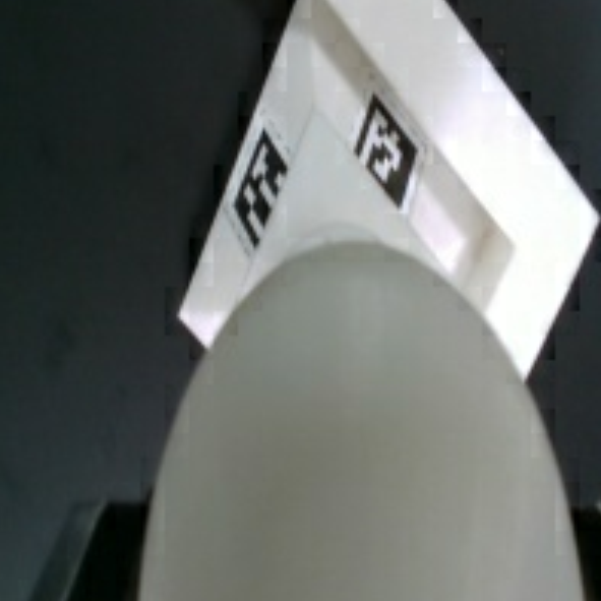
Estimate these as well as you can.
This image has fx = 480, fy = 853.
Quick one: depth of the surface at (47, 520)? -> 0.217 metres.
Guess how far the surface at (456, 25) is from the lens. -> It's about 0.148 metres away.
I'm checking: the surface at (361, 7) further than 0.09 metres from the camera? Answer yes or no. -> Yes.
